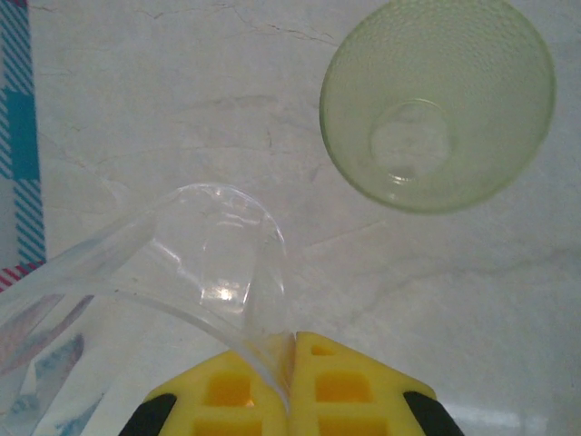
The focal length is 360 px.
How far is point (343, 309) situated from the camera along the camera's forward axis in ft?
0.844

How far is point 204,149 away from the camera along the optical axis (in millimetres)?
277

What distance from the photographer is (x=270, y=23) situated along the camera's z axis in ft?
0.834

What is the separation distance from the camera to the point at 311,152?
0.833 feet

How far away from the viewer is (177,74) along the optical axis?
10.95 inches

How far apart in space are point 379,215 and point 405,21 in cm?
13.3

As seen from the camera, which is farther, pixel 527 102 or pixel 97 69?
pixel 97 69

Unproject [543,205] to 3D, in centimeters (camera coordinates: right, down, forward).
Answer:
(15.9, -0.8, 21.7)

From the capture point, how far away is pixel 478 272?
0.755 feet

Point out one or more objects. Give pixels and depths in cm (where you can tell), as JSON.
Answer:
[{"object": "pale table", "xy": [136, 110], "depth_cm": 29.1}, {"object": "clear plastic cup", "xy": [212, 262]}, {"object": "pale yellow-green cup", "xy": [436, 100], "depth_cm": 22.1}]

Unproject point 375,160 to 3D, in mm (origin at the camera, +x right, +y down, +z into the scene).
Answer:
(61, -40, 243)

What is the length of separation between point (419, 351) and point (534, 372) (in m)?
0.070

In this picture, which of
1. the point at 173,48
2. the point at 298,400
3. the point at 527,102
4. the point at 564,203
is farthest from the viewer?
the point at 173,48

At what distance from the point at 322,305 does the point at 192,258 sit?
0.361 feet

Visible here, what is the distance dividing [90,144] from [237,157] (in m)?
0.139

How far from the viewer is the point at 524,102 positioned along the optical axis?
0.414 ft

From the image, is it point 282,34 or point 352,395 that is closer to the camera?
point 352,395

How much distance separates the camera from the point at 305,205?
0.849 feet
